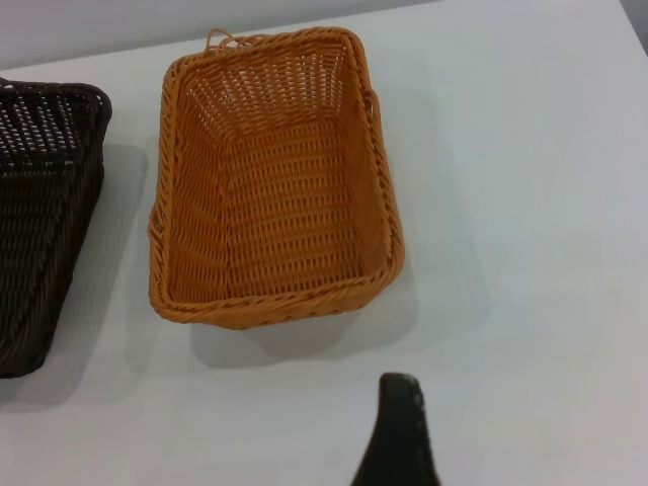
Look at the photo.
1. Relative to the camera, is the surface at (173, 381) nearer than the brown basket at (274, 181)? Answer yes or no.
Yes.
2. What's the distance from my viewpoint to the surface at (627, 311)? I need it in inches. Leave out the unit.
19.5
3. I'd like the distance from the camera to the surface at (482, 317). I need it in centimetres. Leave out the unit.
50.9
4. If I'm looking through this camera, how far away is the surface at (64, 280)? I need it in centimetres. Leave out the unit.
56.6
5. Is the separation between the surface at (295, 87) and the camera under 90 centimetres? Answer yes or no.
Yes.
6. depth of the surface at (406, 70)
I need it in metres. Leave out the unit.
0.667
